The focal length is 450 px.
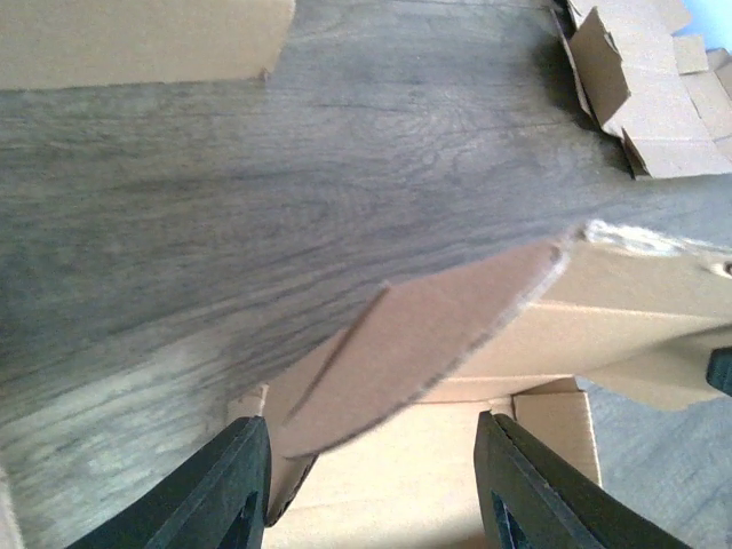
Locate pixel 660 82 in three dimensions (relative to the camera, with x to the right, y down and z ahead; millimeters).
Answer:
(333, -224, 508)

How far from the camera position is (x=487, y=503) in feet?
0.297

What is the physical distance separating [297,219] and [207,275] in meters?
0.060

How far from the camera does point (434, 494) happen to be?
23.9 centimetres

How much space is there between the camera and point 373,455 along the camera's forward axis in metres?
0.231

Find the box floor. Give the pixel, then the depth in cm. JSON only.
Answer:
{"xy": [378, 492], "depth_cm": 22.6}

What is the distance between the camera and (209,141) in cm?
24.4

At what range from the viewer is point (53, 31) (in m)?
0.186

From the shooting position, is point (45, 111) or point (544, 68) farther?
point (544, 68)

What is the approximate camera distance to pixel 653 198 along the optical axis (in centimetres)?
44.2

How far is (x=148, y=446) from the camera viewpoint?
19.1cm

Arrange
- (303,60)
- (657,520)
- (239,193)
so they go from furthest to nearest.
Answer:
(657,520) → (303,60) → (239,193)

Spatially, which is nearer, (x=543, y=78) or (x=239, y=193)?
(x=239, y=193)

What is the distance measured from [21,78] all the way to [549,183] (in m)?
0.352

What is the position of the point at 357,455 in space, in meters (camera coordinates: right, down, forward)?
(-0.007, 0.090, 0.228)

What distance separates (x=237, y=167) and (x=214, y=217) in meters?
0.034

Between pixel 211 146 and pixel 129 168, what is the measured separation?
0.142 ft

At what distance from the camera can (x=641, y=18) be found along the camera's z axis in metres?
0.518
